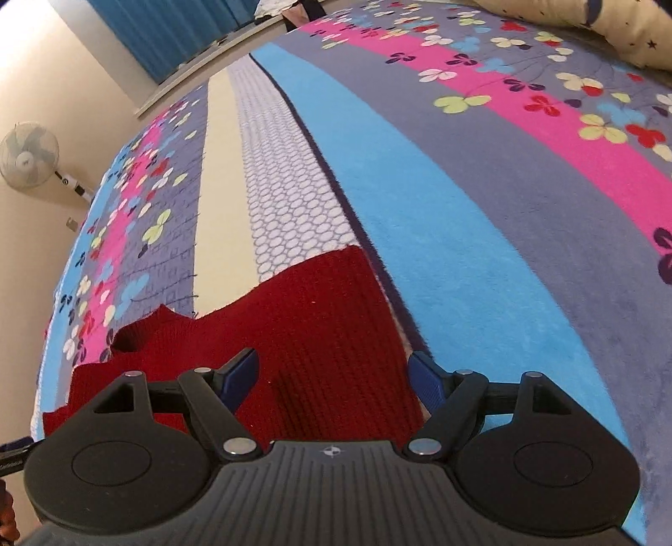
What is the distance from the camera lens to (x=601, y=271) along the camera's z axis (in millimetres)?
177

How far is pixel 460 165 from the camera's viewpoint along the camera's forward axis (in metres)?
0.29

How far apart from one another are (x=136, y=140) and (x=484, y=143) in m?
1.34

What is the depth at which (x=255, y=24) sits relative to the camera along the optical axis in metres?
1.38

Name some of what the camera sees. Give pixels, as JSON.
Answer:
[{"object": "collar", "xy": [139, 335]}]

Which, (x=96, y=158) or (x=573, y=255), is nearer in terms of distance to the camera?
(x=573, y=255)

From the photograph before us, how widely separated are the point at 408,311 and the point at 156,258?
0.39 meters

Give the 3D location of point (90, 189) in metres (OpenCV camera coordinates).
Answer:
(-1.612, -0.608, 1.562)

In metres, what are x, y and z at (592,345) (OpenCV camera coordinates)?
(0.178, 0.044, 0.157)

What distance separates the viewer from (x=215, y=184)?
0.47m

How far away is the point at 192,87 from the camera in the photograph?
1.48 metres

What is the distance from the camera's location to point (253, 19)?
1634mm

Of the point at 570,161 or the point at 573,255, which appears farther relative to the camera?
the point at 570,161

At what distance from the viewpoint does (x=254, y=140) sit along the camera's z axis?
1.643 ft

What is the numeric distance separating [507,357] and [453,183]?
6.83 inches

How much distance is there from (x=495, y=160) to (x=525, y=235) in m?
0.10

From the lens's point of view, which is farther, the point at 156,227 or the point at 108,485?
the point at 156,227

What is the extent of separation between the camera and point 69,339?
1.524 feet
